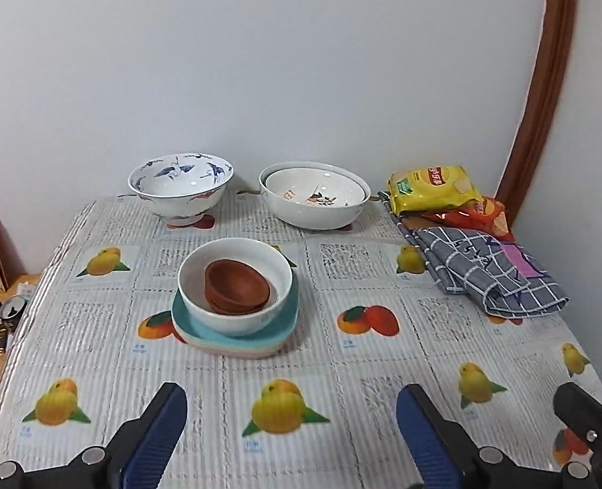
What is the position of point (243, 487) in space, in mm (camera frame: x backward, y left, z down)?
(-226, 49, 206)

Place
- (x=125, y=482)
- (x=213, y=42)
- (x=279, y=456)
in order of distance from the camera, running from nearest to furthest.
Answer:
(x=125, y=482)
(x=279, y=456)
(x=213, y=42)

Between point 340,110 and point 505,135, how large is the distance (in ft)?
1.409

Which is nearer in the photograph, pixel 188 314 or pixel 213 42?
pixel 188 314

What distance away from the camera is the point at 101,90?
1.622ft

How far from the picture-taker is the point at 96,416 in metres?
0.254

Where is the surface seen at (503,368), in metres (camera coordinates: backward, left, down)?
(-0.371, -0.280, 0.157)

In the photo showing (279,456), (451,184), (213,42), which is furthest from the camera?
(451,184)

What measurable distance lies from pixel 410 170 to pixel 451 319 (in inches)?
15.34

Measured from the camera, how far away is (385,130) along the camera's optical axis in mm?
652

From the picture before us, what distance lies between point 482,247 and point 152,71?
664mm

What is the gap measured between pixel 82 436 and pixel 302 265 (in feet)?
1.199

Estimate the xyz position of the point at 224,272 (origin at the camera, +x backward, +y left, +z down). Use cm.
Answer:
(-35.9, 8.4, 3.0)

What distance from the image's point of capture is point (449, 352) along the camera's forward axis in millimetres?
386

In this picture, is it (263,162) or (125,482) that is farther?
(263,162)

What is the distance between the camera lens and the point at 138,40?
0.464 metres

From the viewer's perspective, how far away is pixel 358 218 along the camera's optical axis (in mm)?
625

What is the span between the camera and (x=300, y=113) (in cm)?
60.7

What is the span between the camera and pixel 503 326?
1.430ft

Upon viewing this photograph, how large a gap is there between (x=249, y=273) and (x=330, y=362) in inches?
5.30

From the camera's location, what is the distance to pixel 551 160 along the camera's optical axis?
61.9 cm

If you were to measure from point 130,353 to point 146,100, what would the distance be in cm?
45.3

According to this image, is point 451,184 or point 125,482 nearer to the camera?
point 125,482
